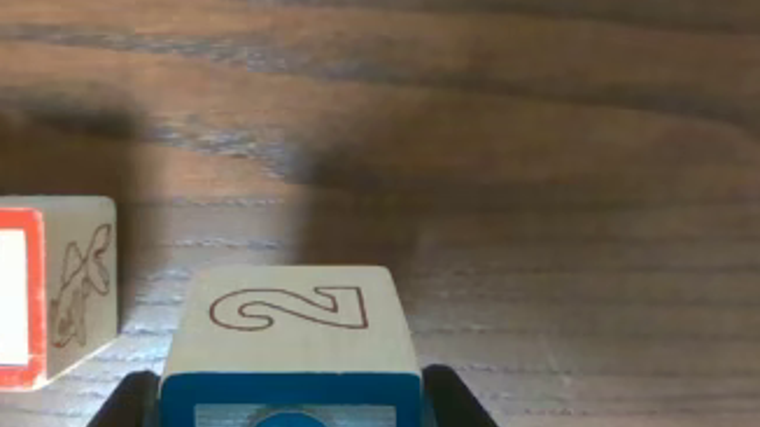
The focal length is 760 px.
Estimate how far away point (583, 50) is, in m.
0.136
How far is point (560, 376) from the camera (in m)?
0.136
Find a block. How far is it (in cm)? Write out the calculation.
Pixel: (292, 390)
Edges: (162, 421), (418, 419)
Apparent size = sqrt((418 - 162)^2 + (421 - 419)^2) = 256 px
True size ≈ 2.6 cm
Distance = focal length * true size / apparent size = 760 * 2.6 / 256 = 7.7 cm
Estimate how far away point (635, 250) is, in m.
0.134
